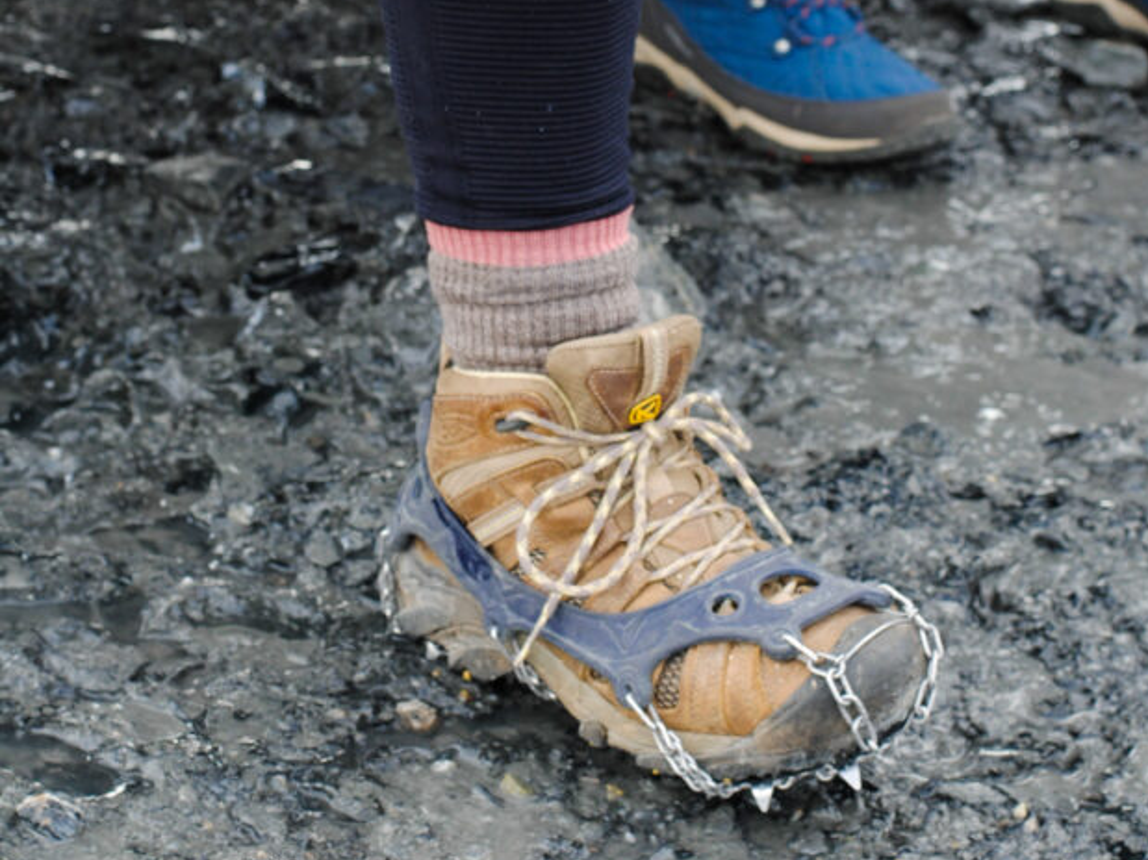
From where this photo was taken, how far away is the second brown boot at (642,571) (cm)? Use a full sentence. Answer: The camera sees the second brown boot at (642,571) at a depth of 123.4 cm.
